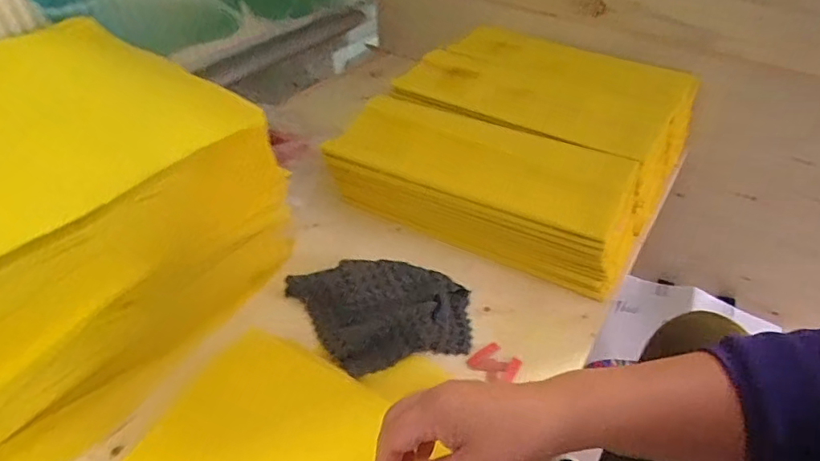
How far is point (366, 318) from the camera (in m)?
0.551
